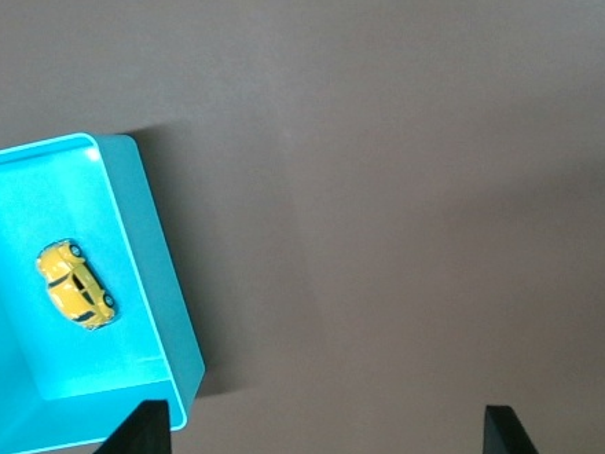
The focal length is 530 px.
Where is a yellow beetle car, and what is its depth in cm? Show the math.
Pixel: (84, 303)
Endpoints: (49, 247), (99, 326)
Apparent span = sqrt((99 - 49)^2 + (326 - 247)^2) = 93 px
Physical span ≈ 10.8 cm
Depth = focal length * physical span / apparent span = 530 * 10.8 / 93 = 61.5 cm
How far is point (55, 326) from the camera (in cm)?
65.6
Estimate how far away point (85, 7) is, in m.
0.559
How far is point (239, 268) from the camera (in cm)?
62.7
